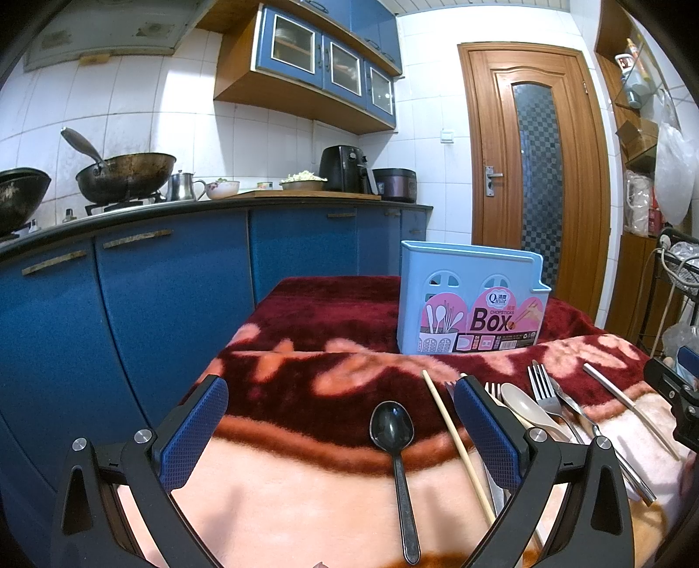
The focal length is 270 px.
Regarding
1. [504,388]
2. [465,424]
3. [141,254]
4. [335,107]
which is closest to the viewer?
[465,424]

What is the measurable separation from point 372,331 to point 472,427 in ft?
0.838

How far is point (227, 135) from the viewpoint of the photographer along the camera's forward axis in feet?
3.127

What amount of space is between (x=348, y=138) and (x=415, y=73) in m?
0.683

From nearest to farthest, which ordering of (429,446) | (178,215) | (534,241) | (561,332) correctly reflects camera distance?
(429,446) → (561,332) → (178,215) → (534,241)

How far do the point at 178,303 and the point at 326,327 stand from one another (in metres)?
0.373

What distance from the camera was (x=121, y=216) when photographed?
0.364 m

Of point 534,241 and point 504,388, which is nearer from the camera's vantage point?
point 504,388

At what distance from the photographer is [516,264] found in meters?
0.240

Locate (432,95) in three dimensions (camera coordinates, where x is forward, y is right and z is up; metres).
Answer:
(1.271, 0.559, 1.281)

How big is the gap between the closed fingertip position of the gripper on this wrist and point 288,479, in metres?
0.080

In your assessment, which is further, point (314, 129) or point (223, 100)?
point (314, 129)

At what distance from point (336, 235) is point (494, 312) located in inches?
27.95

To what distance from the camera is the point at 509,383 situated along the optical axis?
0.677 ft

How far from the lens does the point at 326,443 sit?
0.536 ft

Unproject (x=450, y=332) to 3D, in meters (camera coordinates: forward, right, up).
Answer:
(0.269, 0.112, -0.035)

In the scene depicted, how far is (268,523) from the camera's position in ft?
0.334

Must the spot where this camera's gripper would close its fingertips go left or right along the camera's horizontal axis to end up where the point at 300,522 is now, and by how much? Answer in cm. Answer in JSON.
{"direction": "left", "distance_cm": 2.2}

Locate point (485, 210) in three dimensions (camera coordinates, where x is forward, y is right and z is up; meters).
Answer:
(1.337, 0.812, 0.507)

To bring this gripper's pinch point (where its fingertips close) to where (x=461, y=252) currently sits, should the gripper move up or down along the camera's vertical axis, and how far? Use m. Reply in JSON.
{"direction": "up", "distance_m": 0.080}

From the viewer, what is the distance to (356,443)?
16.3cm

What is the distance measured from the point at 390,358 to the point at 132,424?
0.602 metres

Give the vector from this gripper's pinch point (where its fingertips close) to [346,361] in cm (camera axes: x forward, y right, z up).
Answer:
(13.0, 0.3, -2.7)

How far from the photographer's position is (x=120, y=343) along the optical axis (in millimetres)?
405

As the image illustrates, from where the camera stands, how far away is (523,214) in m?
1.210

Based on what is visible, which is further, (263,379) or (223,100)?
(223,100)

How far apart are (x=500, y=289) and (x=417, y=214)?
129.3cm
